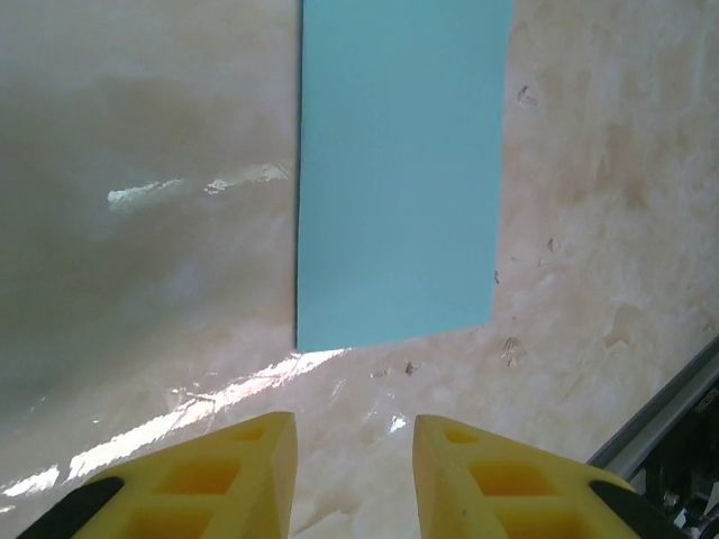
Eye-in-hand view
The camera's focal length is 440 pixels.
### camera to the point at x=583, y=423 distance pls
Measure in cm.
26.2 centimeters

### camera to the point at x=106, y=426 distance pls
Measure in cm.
11.4 centimeters

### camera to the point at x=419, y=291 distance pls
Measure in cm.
17.1 centimeters

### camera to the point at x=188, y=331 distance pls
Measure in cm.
12.3 centimeters

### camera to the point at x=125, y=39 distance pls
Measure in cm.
10.5 centimeters

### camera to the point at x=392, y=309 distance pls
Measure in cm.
16.5 centimeters

